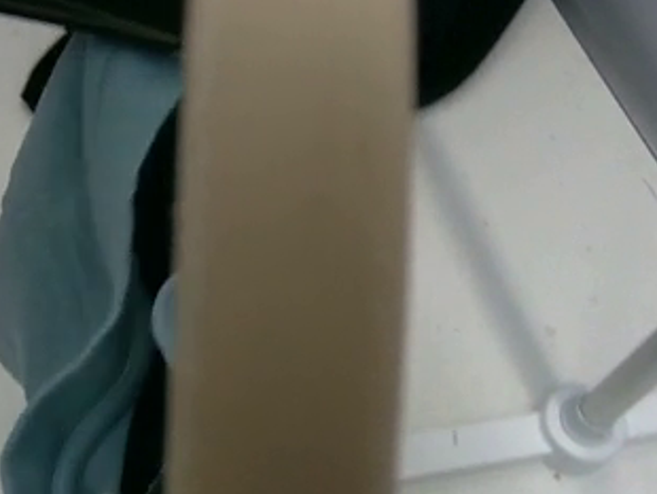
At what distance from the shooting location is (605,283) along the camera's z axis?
65.3cm

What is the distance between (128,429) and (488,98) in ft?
1.837

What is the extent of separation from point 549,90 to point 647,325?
0.224 m

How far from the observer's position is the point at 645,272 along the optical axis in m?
0.663

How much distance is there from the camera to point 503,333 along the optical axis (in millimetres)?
617

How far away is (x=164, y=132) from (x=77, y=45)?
3.8 cm

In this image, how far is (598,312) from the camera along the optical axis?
638 millimetres

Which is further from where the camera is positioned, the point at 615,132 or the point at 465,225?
the point at 615,132

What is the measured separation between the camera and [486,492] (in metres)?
0.552

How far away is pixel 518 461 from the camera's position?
1.817 feet

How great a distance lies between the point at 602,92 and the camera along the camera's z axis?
0.753 meters

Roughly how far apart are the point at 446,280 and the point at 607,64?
278 millimetres

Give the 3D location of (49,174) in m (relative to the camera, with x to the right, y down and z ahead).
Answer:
(-0.078, -0.020, 0.229)

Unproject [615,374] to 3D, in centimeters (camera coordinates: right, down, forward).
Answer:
(17.0, 7.7, 50.7)

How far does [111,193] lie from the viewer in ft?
0.703

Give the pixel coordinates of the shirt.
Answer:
(75, 308)
